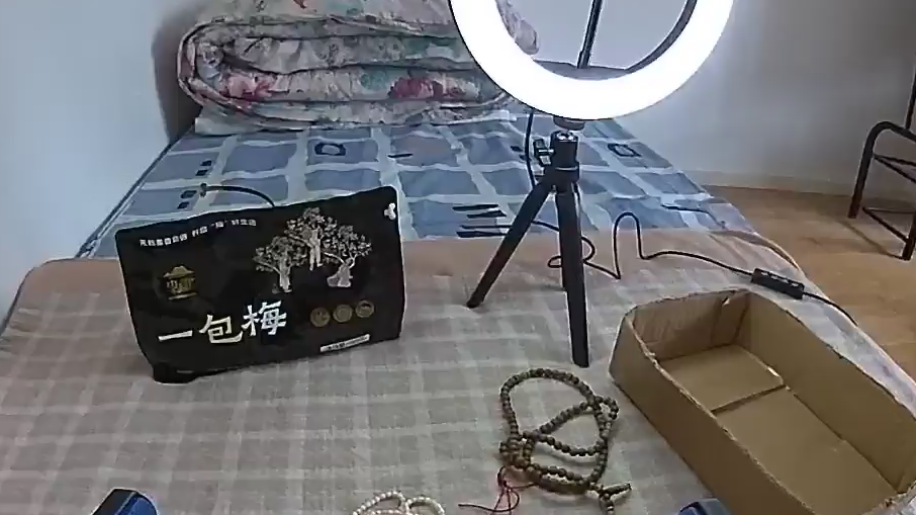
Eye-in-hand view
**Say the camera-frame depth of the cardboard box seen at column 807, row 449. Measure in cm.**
42.5

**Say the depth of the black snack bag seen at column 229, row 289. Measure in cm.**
49.9

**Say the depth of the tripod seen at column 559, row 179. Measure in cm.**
52.3

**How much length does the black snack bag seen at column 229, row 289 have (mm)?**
234

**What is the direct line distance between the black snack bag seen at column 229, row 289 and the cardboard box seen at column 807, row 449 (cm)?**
49.6

